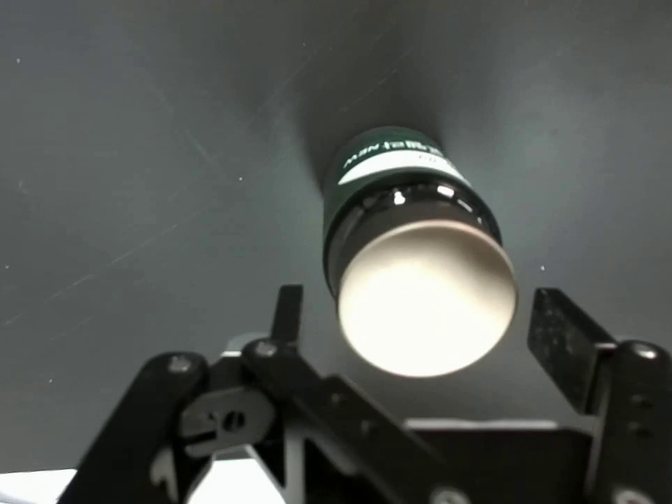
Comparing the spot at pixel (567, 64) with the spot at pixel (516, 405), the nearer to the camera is the spot at pixel (567, 64).
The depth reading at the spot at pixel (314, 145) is 24.9 cm.
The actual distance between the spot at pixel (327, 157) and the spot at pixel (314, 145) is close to 0.8 cm.
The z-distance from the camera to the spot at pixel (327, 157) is 25.2 cm.
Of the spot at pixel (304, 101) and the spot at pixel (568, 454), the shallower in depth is the spot at pixel (568, 454).
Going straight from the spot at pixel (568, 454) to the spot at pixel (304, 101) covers 19.2 cm.
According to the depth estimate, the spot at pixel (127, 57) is 23.2 cm from the camera.
